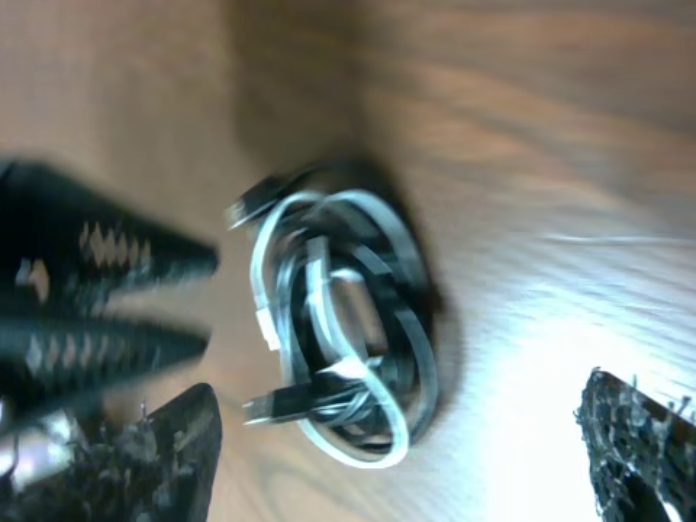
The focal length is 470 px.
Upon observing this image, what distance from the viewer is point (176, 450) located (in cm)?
8.0

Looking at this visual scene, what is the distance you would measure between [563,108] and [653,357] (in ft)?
0.250

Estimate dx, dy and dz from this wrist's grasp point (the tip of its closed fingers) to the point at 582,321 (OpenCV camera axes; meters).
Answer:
(0.064, -0.016, 0.044)

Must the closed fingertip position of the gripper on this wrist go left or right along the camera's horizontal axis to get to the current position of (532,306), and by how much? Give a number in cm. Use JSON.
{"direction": "right", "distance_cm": 5.3}

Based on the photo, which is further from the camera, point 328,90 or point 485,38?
point 328,90

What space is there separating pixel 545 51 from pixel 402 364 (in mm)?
122

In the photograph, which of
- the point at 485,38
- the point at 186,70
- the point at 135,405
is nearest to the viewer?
the point at 485,38

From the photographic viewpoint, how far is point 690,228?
11.4 cm

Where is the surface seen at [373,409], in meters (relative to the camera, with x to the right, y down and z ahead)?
(0.011, 0.064, 0.201)

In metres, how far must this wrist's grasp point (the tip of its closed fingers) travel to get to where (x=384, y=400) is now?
0.102

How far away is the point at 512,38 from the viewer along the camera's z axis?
142 mm

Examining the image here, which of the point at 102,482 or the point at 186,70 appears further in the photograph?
the point at 186,70

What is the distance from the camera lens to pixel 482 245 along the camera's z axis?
0.161 metres

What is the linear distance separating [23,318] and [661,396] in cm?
18.6

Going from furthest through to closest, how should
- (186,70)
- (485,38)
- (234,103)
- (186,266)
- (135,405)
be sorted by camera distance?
(135,405)
(186,70)
(234,103)
(186,266)
(485,38)

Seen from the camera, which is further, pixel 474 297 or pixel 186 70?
pixel 186 70

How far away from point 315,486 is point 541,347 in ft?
0.550

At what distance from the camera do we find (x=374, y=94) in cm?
18.7

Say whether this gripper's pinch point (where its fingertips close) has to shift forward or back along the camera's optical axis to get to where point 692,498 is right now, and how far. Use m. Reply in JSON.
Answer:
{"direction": "back", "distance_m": 0.037}

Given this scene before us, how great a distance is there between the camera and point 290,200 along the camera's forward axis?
229mm

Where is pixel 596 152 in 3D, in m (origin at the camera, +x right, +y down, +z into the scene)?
(0.071, -0.031, 0.128)

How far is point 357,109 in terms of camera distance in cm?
19.5

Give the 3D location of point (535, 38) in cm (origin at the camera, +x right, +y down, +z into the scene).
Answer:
(5.7, -6.7, 13.6)

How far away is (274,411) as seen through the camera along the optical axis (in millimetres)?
220

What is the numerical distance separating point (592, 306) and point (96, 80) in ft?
1.432

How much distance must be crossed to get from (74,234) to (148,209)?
201 mm

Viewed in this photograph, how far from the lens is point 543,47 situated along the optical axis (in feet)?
0.443
